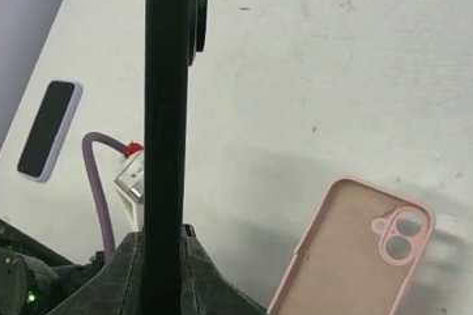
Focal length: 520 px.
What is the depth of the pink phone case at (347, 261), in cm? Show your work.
Physical size ≈ 8.5 cm
Edges: (300, 240), (405, 289)
Apparent size = √((405 - 300)² + (289 - 240)²) = 116 px
Depth = focal length · physical size / apparent size = 520 · 8.5 / 116 = 38.1 cm
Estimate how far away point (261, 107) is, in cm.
51.7
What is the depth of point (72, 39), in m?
0.781
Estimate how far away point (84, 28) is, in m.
0.772
